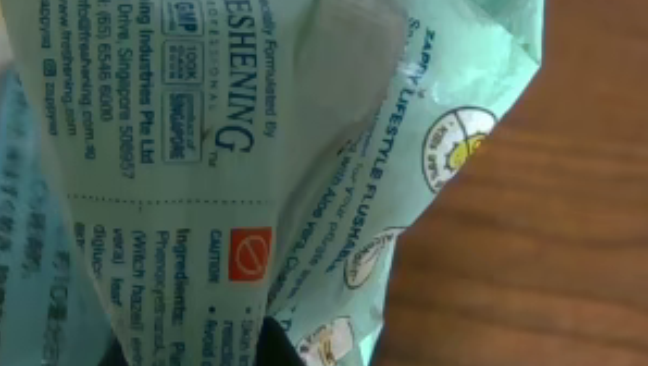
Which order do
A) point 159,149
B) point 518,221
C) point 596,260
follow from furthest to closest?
point 596,260
point 518,221
point 159,149

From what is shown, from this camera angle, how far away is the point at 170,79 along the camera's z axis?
70 mm

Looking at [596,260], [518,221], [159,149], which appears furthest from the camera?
[596,260]

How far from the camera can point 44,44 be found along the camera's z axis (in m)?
0.069

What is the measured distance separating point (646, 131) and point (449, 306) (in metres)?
0.109

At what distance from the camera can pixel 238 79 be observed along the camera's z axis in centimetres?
7.1

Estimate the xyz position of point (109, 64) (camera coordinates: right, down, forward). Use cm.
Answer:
(-2.2, -1.2, 6.9)

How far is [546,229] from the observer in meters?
0.266

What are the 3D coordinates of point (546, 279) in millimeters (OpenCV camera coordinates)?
(75, 33, 268)

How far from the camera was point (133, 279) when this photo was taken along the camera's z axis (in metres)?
0.072

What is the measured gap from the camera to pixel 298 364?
81mm

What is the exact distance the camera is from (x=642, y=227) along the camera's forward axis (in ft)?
0.963

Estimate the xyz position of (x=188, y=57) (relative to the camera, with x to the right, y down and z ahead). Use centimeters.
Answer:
(-1.4, -1.3, 7.0)

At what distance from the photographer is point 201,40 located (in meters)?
0.070

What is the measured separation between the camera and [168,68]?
69 millimetres

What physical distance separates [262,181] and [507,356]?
0.680 feet

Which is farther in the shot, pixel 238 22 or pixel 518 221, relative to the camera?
pixel 518 221

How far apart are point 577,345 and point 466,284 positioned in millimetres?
59

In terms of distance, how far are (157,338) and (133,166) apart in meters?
0.018

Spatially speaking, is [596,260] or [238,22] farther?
[596,260]

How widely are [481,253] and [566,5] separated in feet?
0.299
